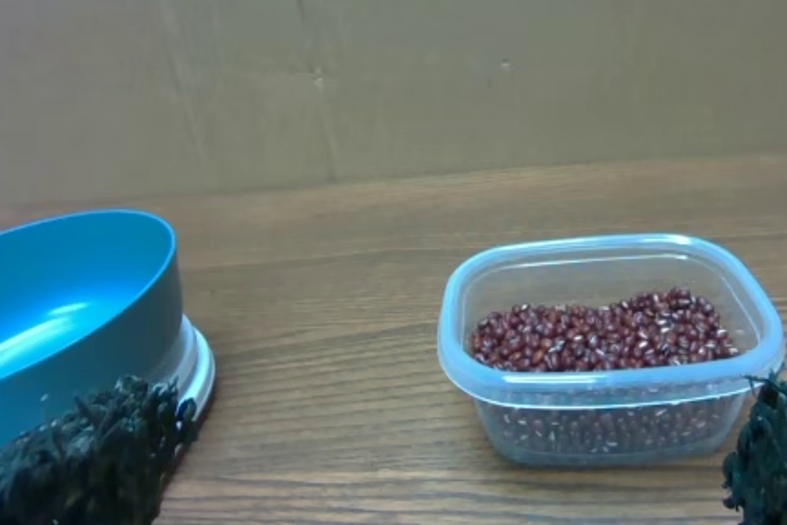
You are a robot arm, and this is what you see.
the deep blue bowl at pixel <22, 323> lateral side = left
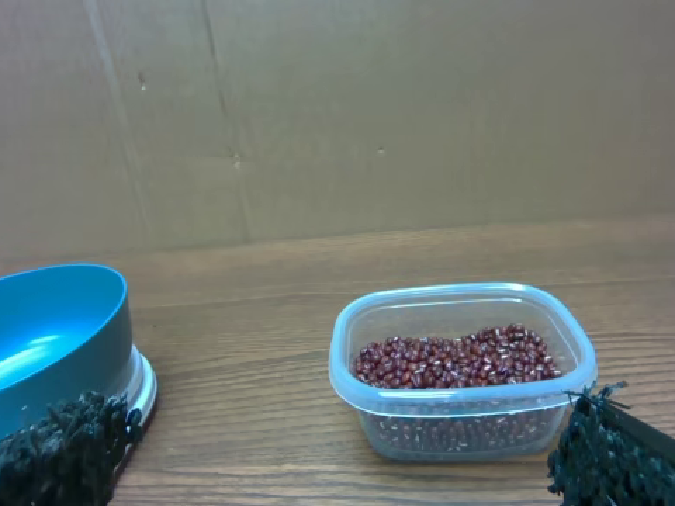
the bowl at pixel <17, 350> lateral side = left
